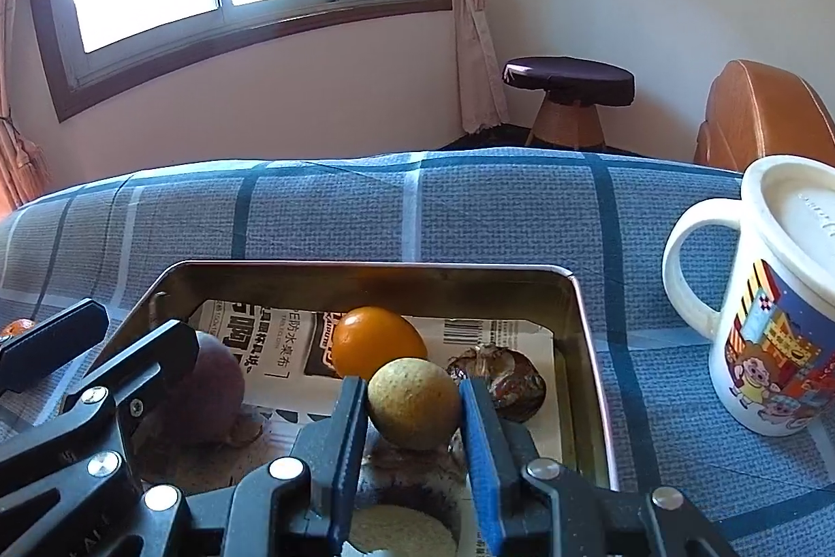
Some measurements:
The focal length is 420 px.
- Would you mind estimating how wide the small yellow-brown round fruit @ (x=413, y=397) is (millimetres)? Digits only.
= 25
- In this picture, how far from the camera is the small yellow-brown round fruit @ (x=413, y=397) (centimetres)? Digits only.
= 10.7
